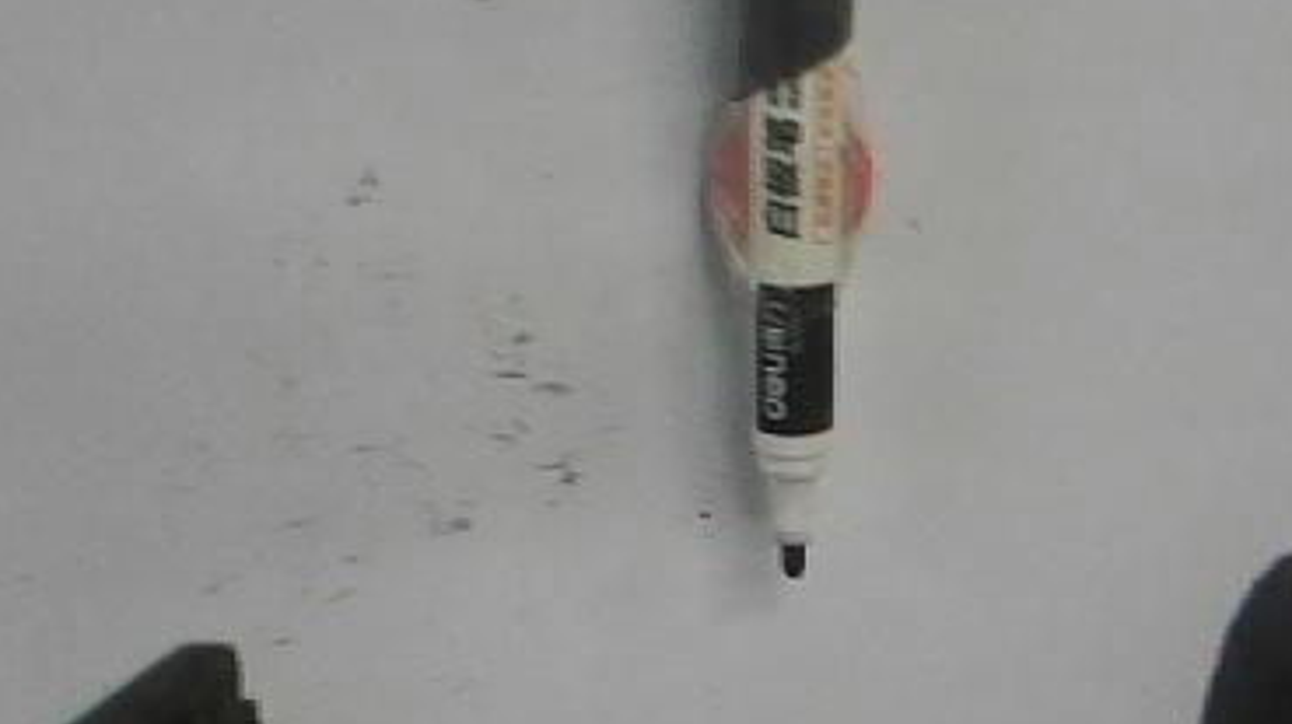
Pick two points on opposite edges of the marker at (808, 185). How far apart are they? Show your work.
Real span: about 2.8 cm
Opposite edges: (712, 185), (870, 185)
Span in pixels = 870 - 712 = 158 px
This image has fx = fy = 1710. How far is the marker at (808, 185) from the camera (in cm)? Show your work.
Depth = focal length * real span / span in pixels = 1710 * 2.8 / 158 = 30.3 cm
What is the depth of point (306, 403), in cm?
32.3
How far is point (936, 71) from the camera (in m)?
0.313
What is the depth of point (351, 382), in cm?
32.2
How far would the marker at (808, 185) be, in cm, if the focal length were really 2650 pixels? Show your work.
Depth = focal length * real span / span in pixels = 2650 * 2.8 / 158 = 47.0 cm
